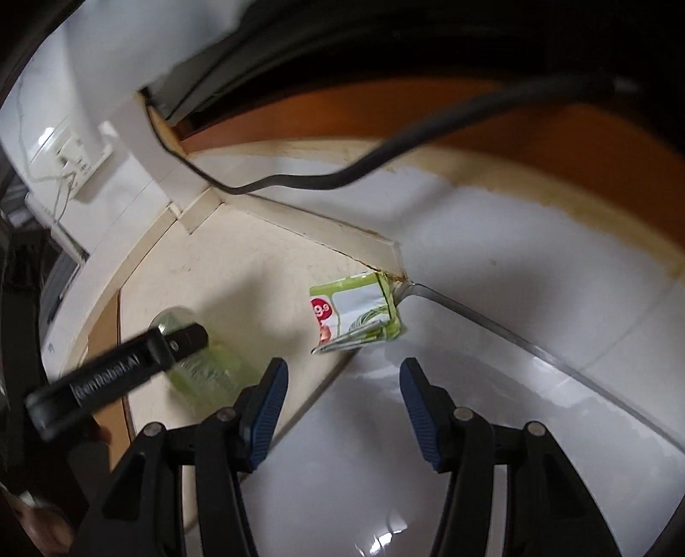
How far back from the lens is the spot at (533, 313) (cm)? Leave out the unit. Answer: 11.7
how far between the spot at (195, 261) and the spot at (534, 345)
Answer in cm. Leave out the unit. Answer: 41.8
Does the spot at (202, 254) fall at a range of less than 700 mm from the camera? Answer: Yep.
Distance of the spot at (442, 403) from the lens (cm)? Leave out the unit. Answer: 8.3
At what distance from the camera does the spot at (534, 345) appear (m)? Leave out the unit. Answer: 0.135
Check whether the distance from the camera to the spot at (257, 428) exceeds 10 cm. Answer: Nope.
